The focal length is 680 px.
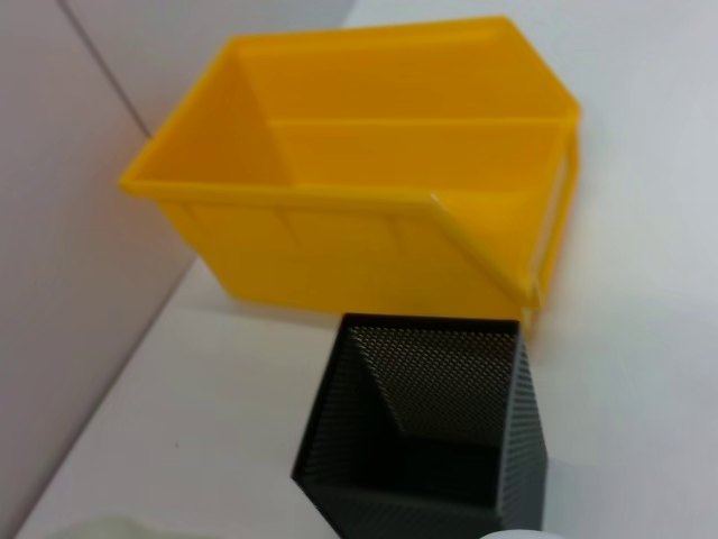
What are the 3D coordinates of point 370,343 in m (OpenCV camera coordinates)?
(0.008, 0.030, 0.289)

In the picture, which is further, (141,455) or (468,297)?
(141,455)

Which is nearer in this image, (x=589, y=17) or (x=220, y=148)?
(x=220, y=148)

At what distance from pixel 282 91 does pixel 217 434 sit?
0.733ft

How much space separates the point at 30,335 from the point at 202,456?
0.119 m

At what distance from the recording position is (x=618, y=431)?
0.330m

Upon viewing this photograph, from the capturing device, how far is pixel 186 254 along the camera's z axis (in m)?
0.501

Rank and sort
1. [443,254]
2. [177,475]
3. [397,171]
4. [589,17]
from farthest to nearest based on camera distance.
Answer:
[589,17] > [397,171] > [177,475] > [443,254]

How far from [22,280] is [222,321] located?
0.412ft

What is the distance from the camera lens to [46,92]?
1.265 ft

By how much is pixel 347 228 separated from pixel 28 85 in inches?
7.63

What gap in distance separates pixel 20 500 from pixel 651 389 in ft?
1.152

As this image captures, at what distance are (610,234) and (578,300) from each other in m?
0.053

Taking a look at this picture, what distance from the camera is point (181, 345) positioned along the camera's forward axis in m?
0.456

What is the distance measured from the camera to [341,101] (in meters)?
0.443

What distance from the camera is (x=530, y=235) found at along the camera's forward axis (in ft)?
1.131

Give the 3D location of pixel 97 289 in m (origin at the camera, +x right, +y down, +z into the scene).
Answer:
(-0.159, 0.010, 0.431)

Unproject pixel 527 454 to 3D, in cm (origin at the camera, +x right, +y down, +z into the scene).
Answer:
(6.9, 7.1, 27.0)

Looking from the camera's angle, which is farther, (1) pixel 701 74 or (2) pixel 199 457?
(1) pixel 701 74

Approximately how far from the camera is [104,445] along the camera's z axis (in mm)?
419

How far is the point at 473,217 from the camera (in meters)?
0.449

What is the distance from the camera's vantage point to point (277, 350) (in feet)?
1.403

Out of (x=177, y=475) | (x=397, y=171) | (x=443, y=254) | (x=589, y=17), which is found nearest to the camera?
(x=443, y=254)
